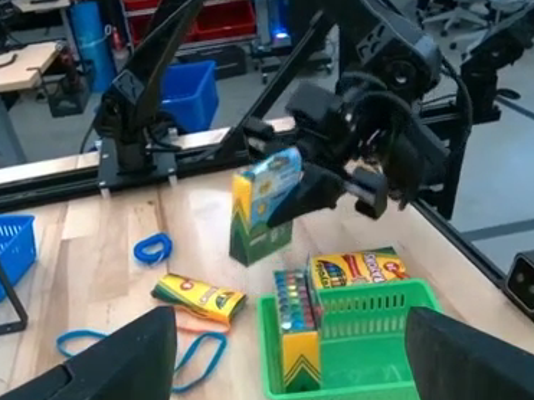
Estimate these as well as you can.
**The gripper needs to line up with the green basket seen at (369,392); what side-to-side move does that take?**
Right 75 mm.

**How far does the hand have to reach forward to get level with the yellow crayon box seen at (212,302)?**
337 mm.

**Looking at this photo, what's the depth of the green basket?**
341 mm.

